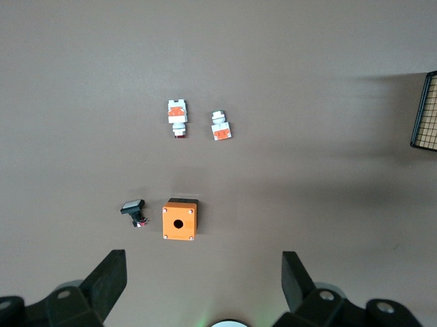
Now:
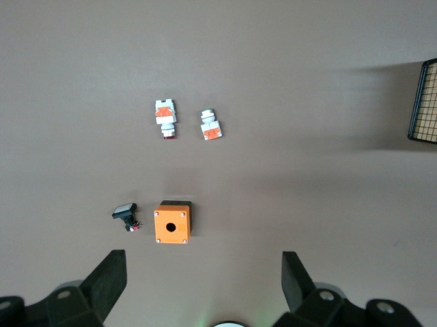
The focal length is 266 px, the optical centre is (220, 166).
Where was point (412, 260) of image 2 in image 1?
[410, 264]
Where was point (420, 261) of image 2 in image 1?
[418, 265]
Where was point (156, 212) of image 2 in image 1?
[165, 208]
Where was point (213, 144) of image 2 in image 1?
[222, 144]
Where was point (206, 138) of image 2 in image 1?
[216, 138]
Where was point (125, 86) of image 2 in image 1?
[139, 85]
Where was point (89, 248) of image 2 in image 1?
[95, 243]
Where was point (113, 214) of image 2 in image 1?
[121, 210]
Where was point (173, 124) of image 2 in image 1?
[184, 123]
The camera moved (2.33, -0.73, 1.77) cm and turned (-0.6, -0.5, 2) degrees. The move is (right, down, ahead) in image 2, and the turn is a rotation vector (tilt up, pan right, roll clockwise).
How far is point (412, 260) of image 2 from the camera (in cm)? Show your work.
In image 1: (410, 264)
Lens distortion: small
Without the rotation = (410, 264) rotated by (0.6, 0.5, -2) degrees = (416, 255)
Parallax in y = 255 − 260 = -5 px, too small to triangulate
Estimated depth ≈ 62.5 cm
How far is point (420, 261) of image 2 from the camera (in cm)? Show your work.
In image 1: (418, 265)
Lens distortion: small
Without the rotation = (418, 265) rotated by (0.6, 0.5, -2) degrees = (424, 255)
Parallax in y = 255 − 261 = -6 px, too small to triangulate
Estimated depth ≈ 62.4 cm
